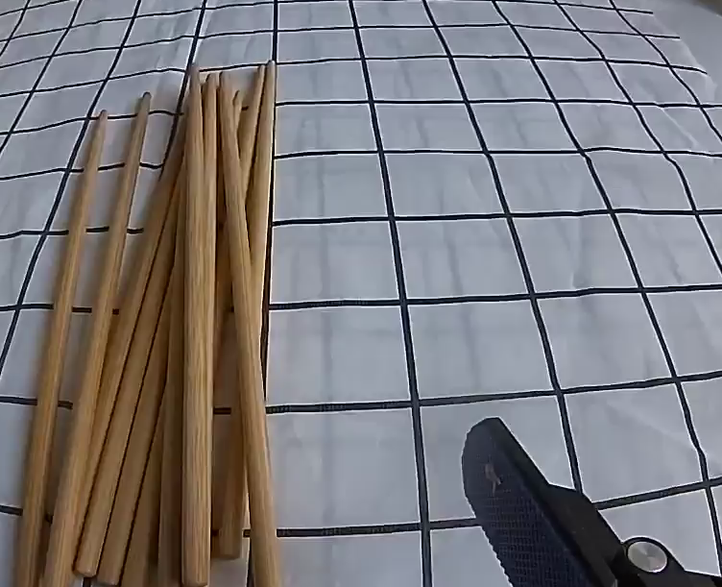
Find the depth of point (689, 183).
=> roughly 24.4 centimeters
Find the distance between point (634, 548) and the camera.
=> roughly 7.5 centimeters
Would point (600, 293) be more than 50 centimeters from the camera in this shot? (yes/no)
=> no
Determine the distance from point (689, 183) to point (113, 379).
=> roughly 25.6 centimeters
